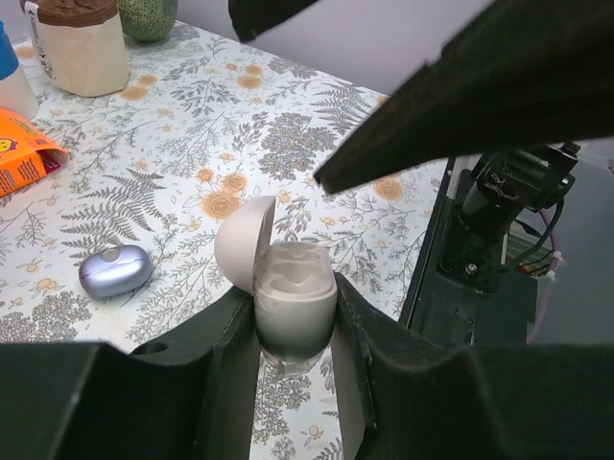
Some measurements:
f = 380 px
Depth reading at the surface at (518, 18)? Tell me briefly.
Answer:
The z-distance from the camera to the surface at (518, 18) is 2 inches.
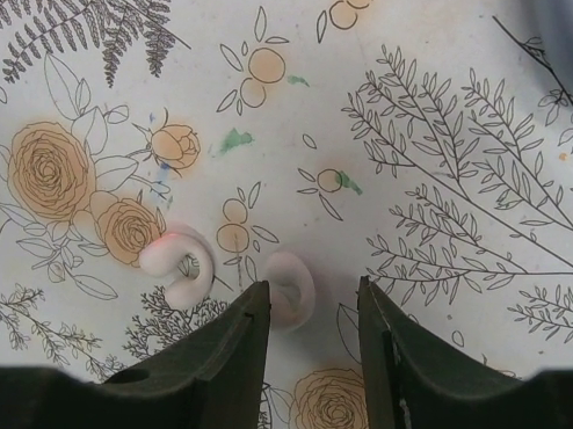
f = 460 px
Depth reading at the surface at (350, 304)? Tell me briefly.
Answer:
The z-distance from the camera to the surface at (350, 304) is 6 inches.
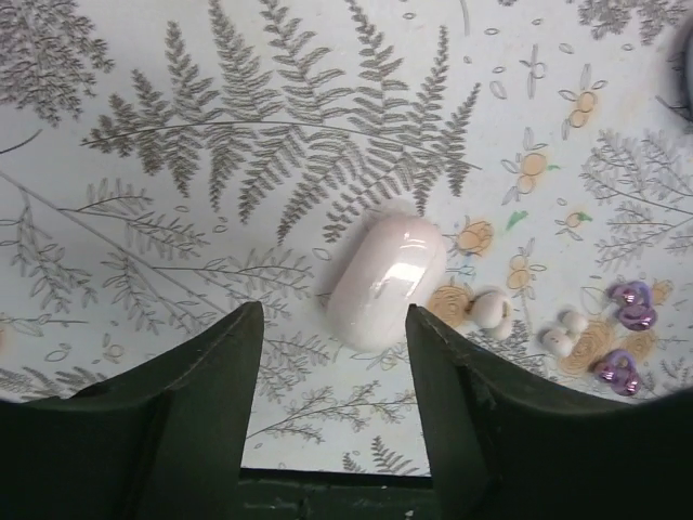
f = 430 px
Depth reading at the surface at (177, 166)? Tell me briefly.
Answer:
The z-distance from the camera to the surface at (177, 166) is 7 inches.
